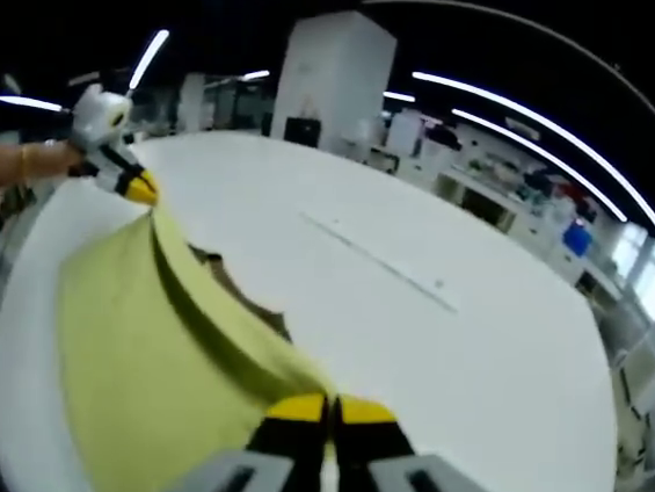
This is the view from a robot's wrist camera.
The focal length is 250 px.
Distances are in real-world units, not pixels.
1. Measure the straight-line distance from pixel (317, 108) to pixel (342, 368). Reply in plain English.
My estimate is 297.9 centimetres.
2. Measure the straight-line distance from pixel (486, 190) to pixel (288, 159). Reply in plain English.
My estimate is 187.7 centimetres.
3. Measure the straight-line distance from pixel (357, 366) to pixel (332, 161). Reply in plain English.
My estimate is 72.6 centimetres.
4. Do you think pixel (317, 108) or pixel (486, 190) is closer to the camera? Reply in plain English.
Going with pixel (486, 190).
